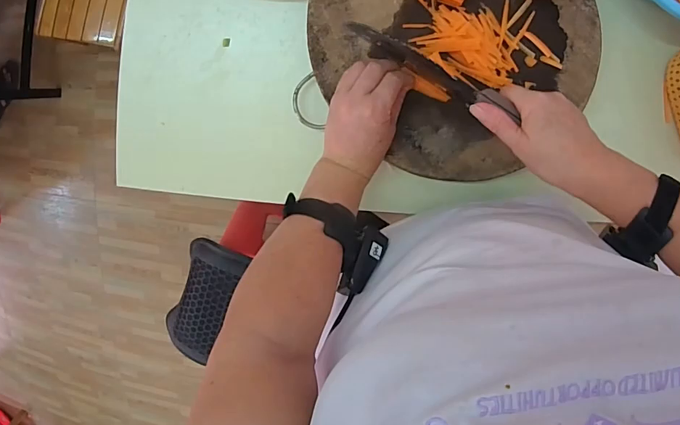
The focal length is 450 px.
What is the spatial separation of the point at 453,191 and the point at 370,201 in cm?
10.1

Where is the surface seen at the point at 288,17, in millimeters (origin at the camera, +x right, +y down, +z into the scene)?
(-64, -225, 483)

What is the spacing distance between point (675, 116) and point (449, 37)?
1.139ft

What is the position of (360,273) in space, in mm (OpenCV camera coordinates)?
(19, 59, 430)

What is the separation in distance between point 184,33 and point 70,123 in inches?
40.34

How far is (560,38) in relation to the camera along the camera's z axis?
0.438 meters

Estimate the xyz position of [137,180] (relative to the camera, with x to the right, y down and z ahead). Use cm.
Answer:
(-26.3, -3.4, 53.5)

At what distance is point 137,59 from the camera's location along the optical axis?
0.497 m

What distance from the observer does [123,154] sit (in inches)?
20.75

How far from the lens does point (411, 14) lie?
0.441m

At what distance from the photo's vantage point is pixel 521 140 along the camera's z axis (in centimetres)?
35.6

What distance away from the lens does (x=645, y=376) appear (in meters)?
0.158

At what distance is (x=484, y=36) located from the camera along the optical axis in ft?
1.403

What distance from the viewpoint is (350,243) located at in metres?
0.427

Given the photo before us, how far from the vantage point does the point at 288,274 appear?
344 mm
